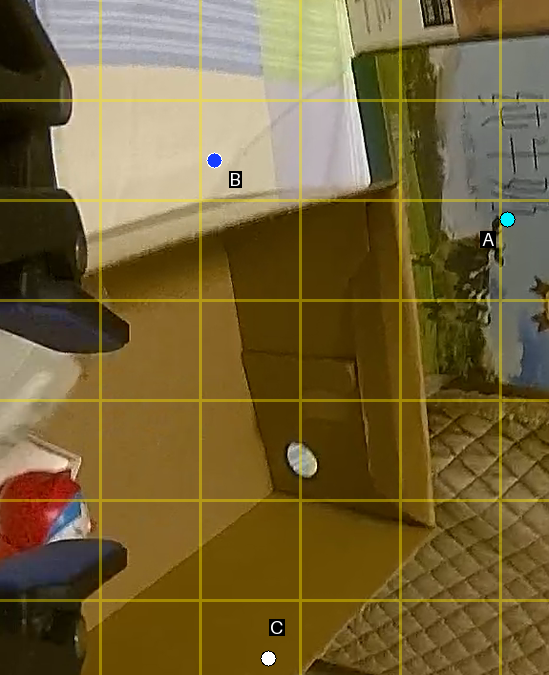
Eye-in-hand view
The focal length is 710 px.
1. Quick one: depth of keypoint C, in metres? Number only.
0.336
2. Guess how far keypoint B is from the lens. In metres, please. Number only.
0.441
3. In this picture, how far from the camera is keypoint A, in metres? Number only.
0.510
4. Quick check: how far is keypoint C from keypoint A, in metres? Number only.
0.354
